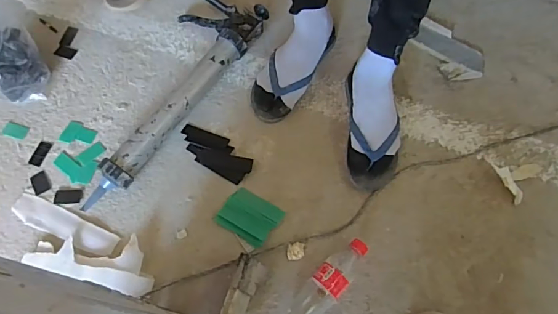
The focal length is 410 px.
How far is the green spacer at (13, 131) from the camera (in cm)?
85.3
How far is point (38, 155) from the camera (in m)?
0.831
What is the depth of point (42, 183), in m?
0.806
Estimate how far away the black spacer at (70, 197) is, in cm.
79.4
